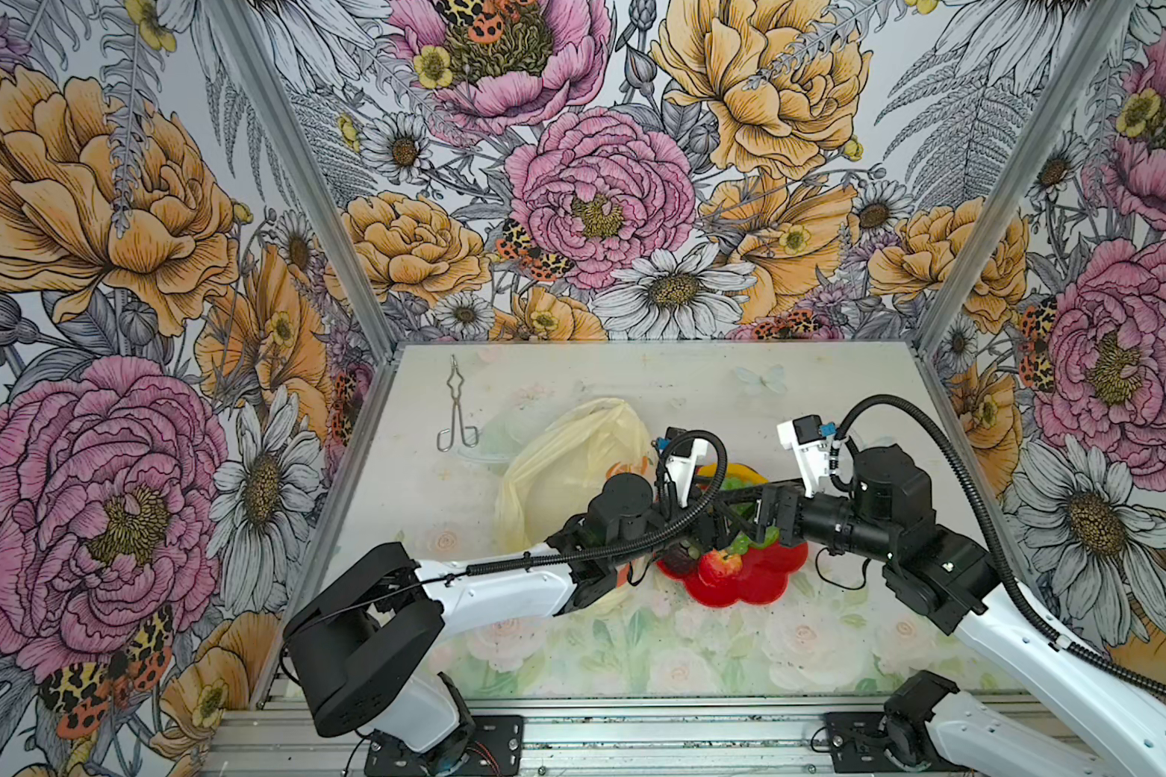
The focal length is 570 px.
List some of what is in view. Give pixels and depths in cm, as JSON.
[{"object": "metal tongs", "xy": [454, 381], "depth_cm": 117.9}]
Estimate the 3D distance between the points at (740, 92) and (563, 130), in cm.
28.8
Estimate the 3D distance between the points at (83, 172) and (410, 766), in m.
0.777
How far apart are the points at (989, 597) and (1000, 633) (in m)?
0.031
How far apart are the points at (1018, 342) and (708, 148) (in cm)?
63.4
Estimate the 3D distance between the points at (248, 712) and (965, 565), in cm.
96.7
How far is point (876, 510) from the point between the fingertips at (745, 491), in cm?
21.2
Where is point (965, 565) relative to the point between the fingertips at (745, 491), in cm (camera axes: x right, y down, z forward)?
16.2, 3.2, -22.3
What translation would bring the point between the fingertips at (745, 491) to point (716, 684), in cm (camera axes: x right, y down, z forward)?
-3.0, 28.3, 5.4
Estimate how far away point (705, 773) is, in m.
0.739
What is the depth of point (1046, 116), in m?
0.883
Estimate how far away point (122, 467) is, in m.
0.629
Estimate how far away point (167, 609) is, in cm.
68.9
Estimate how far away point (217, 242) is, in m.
0.771
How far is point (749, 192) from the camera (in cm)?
100.8
